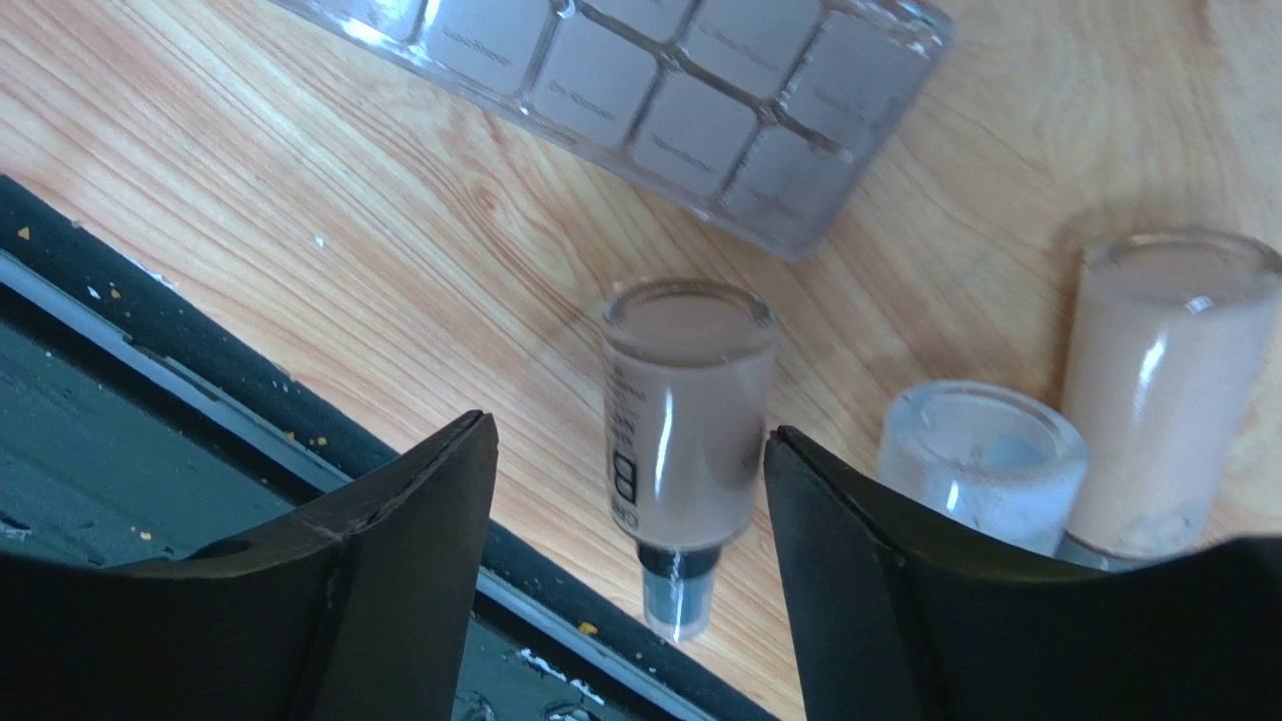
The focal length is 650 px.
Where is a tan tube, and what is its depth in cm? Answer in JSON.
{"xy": [689, 413], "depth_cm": 12.9}
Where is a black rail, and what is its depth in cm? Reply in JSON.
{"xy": [150, 377], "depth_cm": 17.8}
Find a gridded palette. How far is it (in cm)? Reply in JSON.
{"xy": [648, 91], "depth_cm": 11.9}
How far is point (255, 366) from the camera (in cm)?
18.0
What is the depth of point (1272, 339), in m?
0.15
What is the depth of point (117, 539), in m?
0.20
